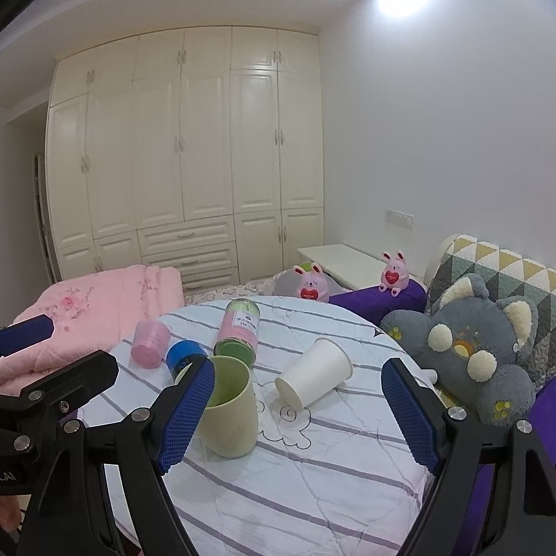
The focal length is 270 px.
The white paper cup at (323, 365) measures 5.8 cm across.
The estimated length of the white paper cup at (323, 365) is 10.0 cm.
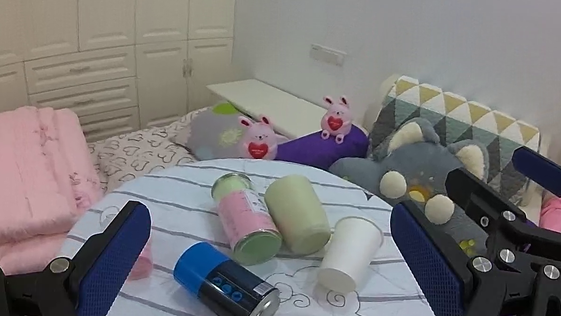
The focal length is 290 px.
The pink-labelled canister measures 6.2 cm across.
